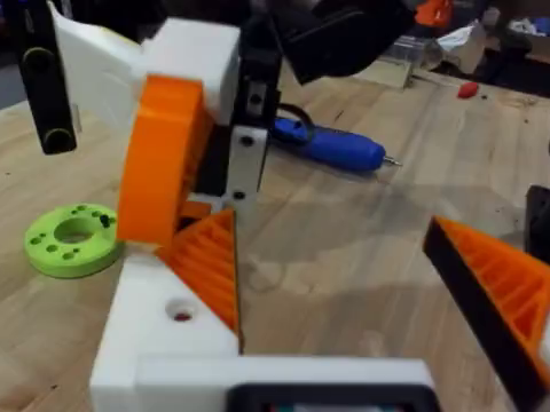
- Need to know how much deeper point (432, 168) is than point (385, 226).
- approx. 11.5cm
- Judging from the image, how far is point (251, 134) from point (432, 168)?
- approx. 43.3cm
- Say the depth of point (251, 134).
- approx. 22.1cm
